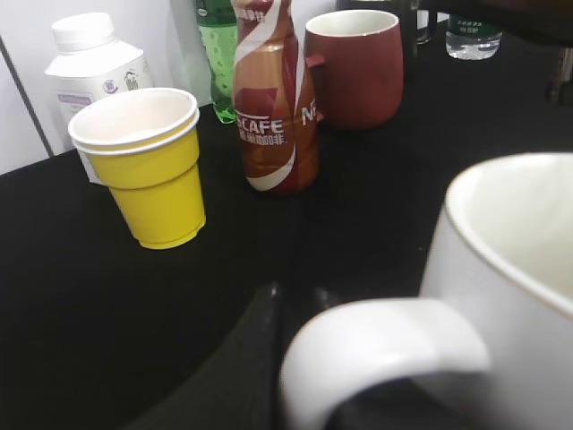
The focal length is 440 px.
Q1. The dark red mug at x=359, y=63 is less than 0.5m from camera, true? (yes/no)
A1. Yes

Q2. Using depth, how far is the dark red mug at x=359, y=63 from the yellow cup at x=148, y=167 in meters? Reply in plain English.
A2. The distance separating the dark red mug at x=359, y=63 and the yellow cup at x=148, y=167 is roughly 0.190m.

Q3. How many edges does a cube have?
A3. A cube has twelve edges.

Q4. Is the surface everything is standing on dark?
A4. Yes, it's black.

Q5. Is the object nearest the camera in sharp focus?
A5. No, it's blurry.

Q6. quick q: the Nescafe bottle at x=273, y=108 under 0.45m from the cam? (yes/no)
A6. Yes

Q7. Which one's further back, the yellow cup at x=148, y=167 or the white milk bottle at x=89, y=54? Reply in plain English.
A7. Given the yellow cup at x=148, y=167 and the white milk bottle at x=89, y=54, the farther one from the lens is the white milk bottle.

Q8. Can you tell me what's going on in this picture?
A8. A yellow cup, a brown Nescafe bottle, a white bottle, a dark red mug and other drink containers stand on a black surface, with a blurred white mug close to the camera.

